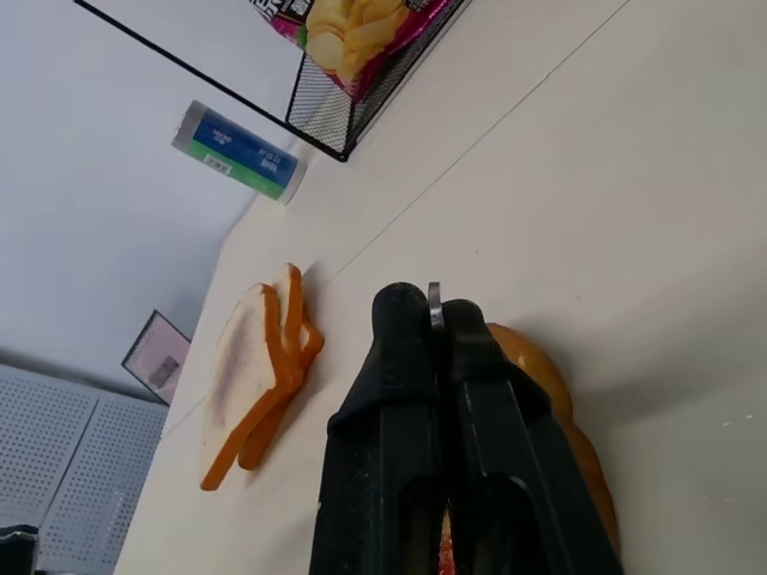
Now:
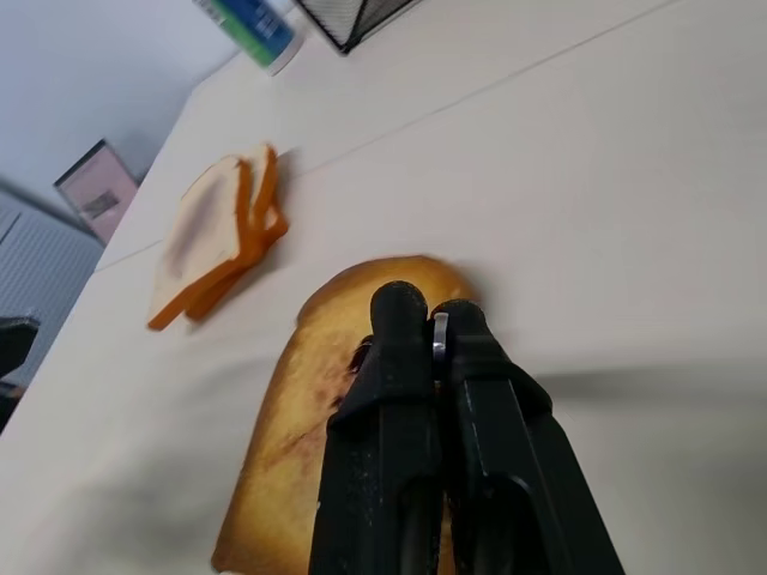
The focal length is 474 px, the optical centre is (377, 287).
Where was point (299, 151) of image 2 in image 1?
[320, 262]
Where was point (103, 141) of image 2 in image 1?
[156, 311]
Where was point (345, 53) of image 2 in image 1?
[344, 159]
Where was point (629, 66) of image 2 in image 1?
[637, 48]
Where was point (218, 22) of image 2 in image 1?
[226, 172]
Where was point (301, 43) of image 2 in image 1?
[305, 168]
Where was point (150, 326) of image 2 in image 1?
[203, 487]
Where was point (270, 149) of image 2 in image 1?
[292, 267]
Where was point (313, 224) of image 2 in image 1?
[348, 329]
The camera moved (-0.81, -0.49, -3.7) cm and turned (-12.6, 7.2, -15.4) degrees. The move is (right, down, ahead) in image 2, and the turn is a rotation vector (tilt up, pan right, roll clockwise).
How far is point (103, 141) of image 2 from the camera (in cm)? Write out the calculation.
Same point in image 1: (156, 311)
Lens distortion: small
Corrected for the turn = (156, 311) rotated by (12.6, -7.2, 15.4) degrees = (88, 130)
Disparity in x = 88 - 103 = -15 px
Pixels from centre = 88 - 377 = -289 px
Depth = (focal length * move right - pixels from centre * move ahead) / disparity = (474 * (-0.81) - (-289) * (-3.7)) / (-15) = (-383.94 - 1069.3) / (-15) = -1453.24 / (-15) = 96.9 cm
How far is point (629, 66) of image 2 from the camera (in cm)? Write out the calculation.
Same point in image 1: (637, 48)
Lens distortion: small
Corrected for the turn = (637, 48) rotated by (12.6, -7.2, 15.4) degrees = (661, 4)
Disparity in y = 4 - 66 = -62 px
Pixels from centre = 4 - 287 = -283 px
Depth = (focal length * move down - pixels from centre * move ahead) / disparity = (474 * (-0.49) - (-283) * (-3.7)) / (-62) = (-232.26 - 1047.1) / (-62) = -1279.36 / (-62) = 20.6 cm
